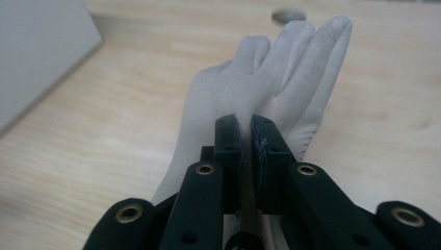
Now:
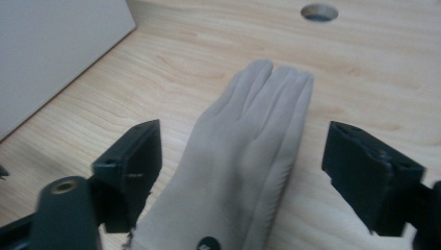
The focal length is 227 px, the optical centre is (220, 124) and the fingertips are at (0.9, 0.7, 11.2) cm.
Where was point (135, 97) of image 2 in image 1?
[113, 114]
